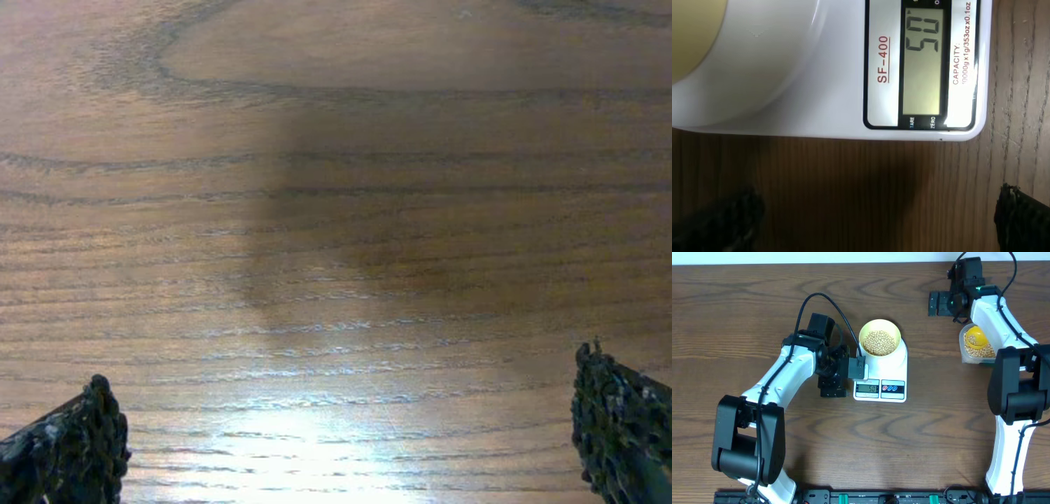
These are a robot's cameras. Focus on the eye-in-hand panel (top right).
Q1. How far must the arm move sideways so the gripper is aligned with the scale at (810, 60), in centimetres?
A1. 3.3 cm to the left

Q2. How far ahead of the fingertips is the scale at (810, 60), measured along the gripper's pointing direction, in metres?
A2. about 0.050 m

